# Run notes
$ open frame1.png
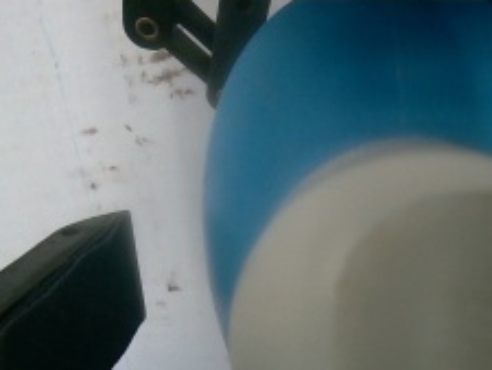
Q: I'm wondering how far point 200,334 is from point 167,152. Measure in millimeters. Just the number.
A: 115
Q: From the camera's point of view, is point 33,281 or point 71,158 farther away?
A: point 71,158
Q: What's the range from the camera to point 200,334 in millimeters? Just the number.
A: 304
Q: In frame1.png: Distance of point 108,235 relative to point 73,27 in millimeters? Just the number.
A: 223
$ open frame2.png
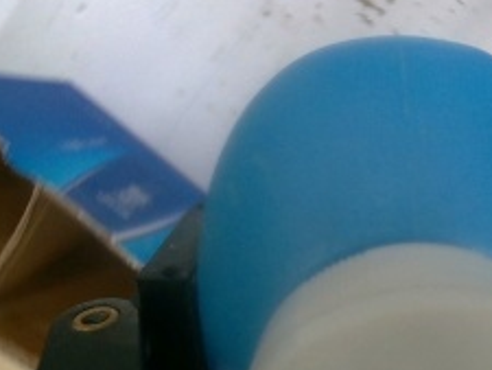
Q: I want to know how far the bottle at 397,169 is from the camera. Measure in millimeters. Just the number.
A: 78
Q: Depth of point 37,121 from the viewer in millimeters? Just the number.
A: 327
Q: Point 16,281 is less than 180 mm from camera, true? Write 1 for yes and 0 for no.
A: 0
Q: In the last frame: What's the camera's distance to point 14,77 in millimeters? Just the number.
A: 361
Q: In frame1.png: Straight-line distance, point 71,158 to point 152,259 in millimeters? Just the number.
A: 74
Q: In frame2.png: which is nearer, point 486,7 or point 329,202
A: point 329,202
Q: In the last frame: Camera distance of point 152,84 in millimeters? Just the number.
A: 414
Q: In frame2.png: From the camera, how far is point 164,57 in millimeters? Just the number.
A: 408
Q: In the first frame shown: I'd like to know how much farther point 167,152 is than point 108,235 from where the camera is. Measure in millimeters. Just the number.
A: 195
